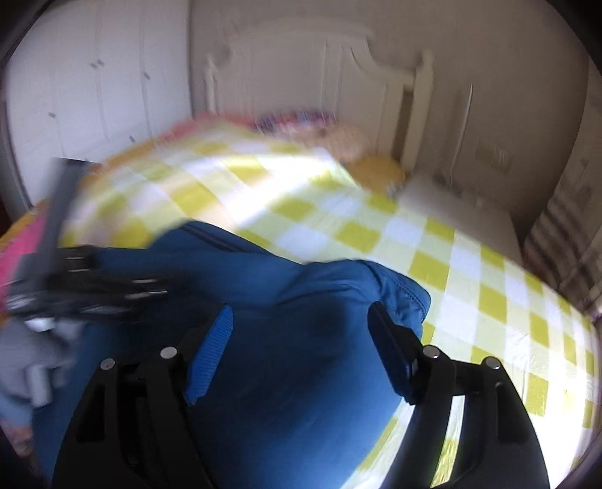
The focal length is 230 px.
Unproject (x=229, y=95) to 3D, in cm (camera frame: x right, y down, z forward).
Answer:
(-49.9, -106.5, 131.1)

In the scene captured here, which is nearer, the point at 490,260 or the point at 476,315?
the point at 476,315

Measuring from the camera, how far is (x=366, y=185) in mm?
789

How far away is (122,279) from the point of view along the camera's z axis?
120 millimetres

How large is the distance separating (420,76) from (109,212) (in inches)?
43.02

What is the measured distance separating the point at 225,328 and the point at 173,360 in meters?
0.04

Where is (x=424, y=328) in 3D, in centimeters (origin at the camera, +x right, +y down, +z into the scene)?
(13.2, 8.5, 21.4)

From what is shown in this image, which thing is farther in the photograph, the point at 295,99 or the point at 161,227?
the point at 295,99

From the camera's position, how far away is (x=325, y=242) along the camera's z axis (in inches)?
11.99

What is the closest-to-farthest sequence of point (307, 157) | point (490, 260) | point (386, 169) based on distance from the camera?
point (490, 260) → point (307, 157) → point (386, 169)

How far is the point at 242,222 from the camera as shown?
0.31 metres

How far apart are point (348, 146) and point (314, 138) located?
143mm

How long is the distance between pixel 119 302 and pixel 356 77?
1160 mm

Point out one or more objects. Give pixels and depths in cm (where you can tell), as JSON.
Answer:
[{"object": "folded blue padded jacket", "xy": [286, 339]}, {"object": "yellow-checked bedsheet", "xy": [470, 263], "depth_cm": 28.3}]

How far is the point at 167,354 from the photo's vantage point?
0.218 feet

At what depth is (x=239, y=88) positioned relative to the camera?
123.6cm

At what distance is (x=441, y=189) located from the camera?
802 millimetres

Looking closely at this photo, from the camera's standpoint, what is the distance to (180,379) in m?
0.06
